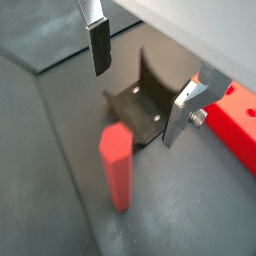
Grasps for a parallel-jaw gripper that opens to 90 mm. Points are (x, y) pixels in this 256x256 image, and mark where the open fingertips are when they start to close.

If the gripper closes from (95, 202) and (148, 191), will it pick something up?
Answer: No

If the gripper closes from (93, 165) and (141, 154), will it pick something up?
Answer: Yes

